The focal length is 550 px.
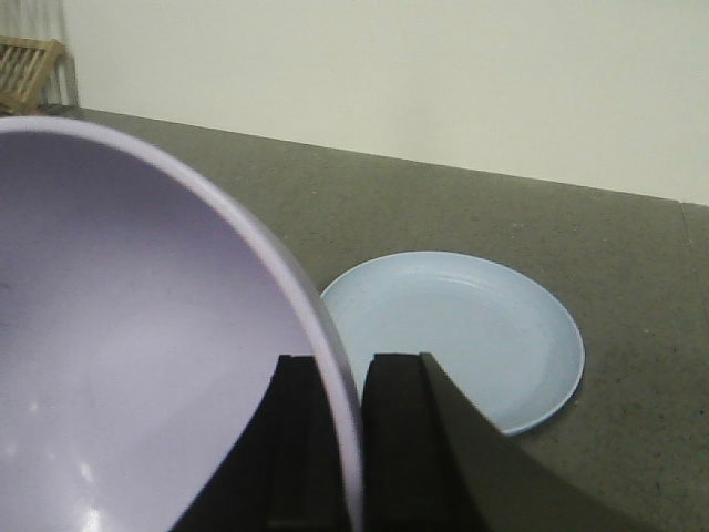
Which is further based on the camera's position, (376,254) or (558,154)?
(558,154)

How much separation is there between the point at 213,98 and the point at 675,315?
2.417 feet

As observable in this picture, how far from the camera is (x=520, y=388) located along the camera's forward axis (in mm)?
432

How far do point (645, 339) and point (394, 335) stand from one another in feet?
0.736

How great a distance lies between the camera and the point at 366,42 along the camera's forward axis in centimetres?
77.7

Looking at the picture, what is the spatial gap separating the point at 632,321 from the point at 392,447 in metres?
0.500

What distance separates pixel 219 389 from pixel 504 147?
69.4cm

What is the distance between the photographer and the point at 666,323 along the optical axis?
1.688ft

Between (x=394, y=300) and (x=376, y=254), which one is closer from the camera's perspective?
(x=394, y=300)

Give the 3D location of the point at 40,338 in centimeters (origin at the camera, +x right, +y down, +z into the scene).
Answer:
(-8.8, 2.6, 15.6)

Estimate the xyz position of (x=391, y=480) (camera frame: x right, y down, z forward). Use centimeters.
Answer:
(0.5, 3.3, 7.8)

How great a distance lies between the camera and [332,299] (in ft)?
1.633

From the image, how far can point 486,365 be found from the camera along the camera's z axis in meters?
0.456

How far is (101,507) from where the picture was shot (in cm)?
15.1

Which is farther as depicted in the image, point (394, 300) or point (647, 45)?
point (647, 45)

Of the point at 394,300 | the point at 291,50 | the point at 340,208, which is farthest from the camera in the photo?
the point at 291,50

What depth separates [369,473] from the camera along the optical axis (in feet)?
0.263

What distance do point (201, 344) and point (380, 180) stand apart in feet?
2.094

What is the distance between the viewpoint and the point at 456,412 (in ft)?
0.293

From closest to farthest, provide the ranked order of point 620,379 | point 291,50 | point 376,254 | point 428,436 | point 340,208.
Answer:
1. point 428,436
2. point 620,379
3. point 376,254
4. point 340,208
5. point 291,50

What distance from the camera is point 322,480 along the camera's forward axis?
0.250 feet

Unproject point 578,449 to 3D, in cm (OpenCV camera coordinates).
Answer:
(15.9, 14.3, 39.3)

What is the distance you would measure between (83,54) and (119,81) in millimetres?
77
